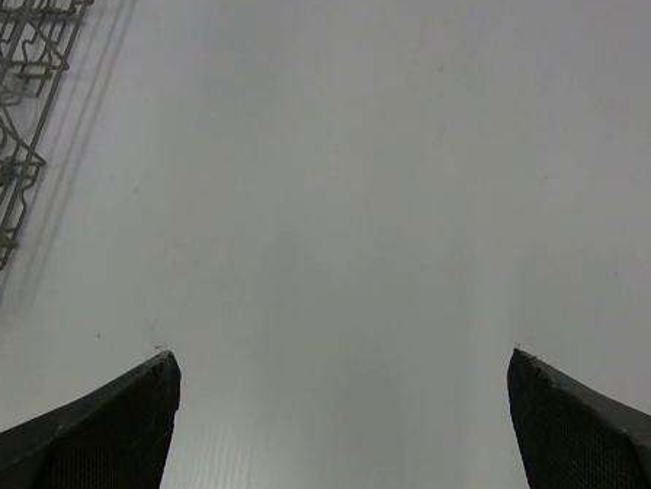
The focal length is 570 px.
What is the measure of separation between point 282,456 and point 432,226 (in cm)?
21.7

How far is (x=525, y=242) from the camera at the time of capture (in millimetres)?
451

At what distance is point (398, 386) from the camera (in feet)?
1.380

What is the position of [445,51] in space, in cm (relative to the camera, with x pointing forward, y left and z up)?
(53.8, -11.2, 17.9)

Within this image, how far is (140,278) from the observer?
1.610 feet

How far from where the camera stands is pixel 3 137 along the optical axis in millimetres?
573

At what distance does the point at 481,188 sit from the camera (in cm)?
47.6

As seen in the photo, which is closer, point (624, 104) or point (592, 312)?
point (592, 312)

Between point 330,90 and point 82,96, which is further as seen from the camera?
point 82,96

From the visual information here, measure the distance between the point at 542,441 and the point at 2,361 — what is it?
0.486 m

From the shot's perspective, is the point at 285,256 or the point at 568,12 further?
the point at 568,12

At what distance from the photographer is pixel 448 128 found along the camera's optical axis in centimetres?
50.4

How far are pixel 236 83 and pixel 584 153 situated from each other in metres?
0.325

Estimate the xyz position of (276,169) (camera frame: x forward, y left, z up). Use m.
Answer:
(0.514, 0.043, 0.066)

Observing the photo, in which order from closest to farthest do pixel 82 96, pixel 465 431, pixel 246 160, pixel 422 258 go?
pixel 465 431, pixel 422 258, pixel 246 160, pixel 82 96

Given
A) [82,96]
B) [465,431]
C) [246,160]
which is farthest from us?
[82,96]

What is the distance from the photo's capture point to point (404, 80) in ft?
1.743

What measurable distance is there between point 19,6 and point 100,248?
0.324 metres

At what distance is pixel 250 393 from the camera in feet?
1.429

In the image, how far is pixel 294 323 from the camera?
45.3 cm

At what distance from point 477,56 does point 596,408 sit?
0.486 m

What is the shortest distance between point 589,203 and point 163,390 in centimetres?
41.5

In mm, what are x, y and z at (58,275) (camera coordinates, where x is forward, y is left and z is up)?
(505, 234, -28)
